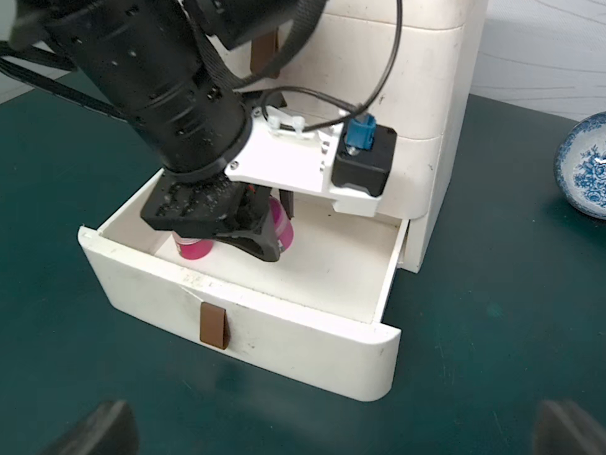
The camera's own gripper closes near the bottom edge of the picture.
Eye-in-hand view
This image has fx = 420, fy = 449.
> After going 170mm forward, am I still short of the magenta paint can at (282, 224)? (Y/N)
Y.
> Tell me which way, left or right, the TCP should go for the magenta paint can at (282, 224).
Left.
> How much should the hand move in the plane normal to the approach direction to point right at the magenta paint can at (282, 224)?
32mm to the left / 80mm down.
